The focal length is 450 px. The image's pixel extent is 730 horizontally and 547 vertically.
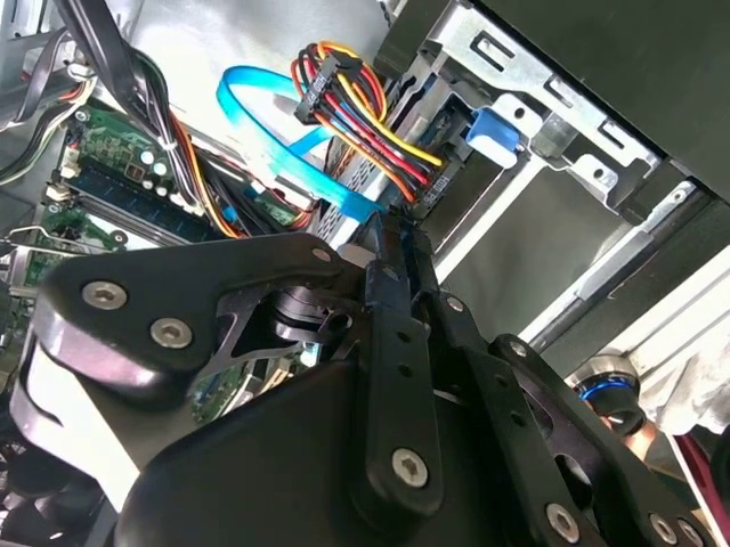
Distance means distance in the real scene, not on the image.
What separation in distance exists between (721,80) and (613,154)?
0.030 m

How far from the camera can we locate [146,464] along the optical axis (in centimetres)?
5.7

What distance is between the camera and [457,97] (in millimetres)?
150

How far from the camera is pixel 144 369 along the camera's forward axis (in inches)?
2.50

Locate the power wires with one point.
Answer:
[365, 108]

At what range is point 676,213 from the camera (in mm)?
145

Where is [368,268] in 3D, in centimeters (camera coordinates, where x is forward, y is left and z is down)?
(12.0, -0.2, -0.1)

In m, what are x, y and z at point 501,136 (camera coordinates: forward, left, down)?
(0.141, -0.043, -0.042)

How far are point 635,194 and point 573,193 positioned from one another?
0.235 ft

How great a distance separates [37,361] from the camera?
68 mm

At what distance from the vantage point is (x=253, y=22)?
0.858ft

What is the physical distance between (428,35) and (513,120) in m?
0.040

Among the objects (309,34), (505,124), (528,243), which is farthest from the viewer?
(309,34)

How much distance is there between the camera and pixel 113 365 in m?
0.064

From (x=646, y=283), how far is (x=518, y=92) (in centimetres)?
8.0

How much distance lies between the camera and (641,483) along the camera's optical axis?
0.087 metres

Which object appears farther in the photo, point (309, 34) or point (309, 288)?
point (309, 34)

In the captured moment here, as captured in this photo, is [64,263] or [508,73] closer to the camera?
[64,263]
